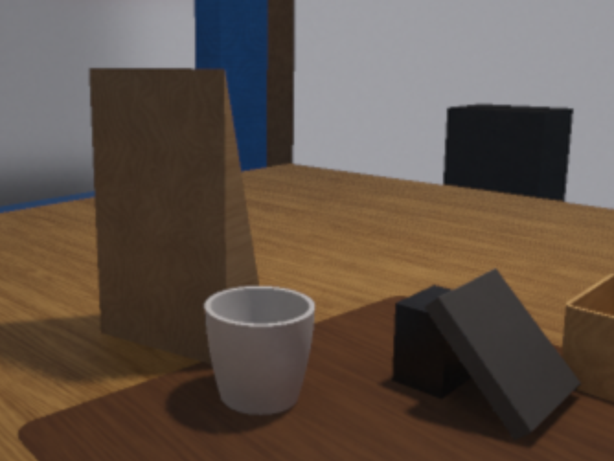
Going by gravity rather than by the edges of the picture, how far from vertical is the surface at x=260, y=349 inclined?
6°
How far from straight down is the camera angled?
75°
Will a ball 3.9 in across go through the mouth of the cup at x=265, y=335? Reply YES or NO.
NO
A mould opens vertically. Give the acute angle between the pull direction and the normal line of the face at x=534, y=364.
46°
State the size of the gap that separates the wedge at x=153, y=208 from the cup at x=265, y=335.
0.3 in
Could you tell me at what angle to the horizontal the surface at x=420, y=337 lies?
90°
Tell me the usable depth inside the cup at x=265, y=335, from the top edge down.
2.0 in
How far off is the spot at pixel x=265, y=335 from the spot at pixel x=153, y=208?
4.9 in
